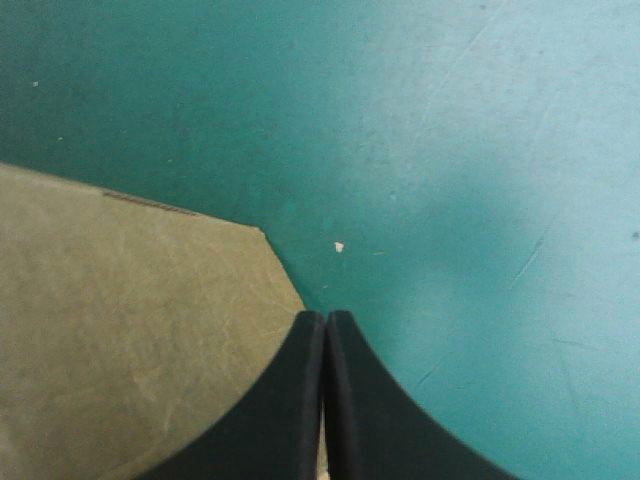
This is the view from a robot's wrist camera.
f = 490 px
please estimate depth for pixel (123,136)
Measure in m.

Roughly 0.279m.

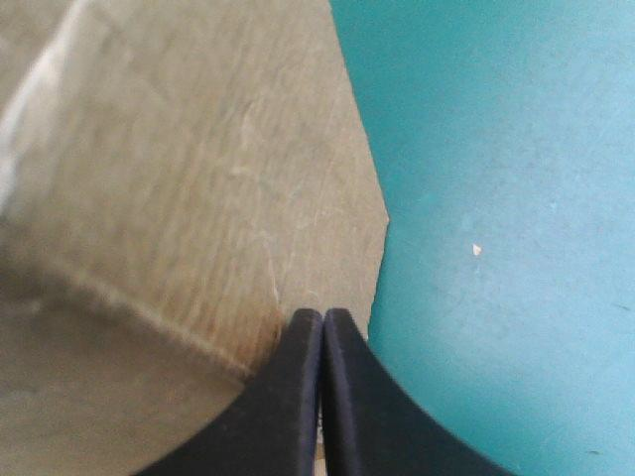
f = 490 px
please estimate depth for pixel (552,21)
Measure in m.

Roughly 0.240m.

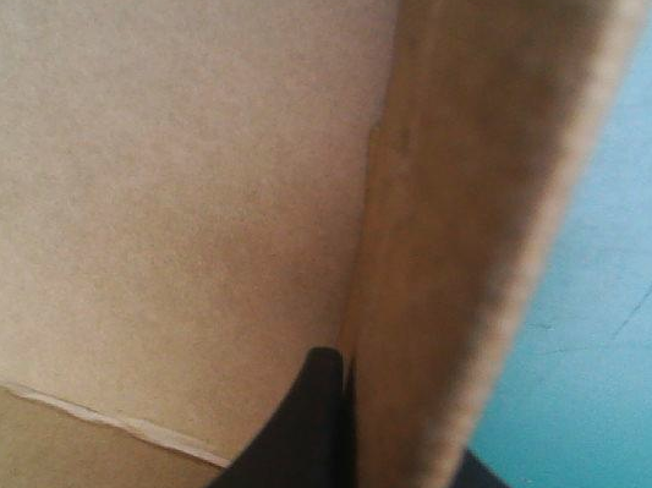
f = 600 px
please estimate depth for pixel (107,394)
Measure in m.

Roughly 0.229m.

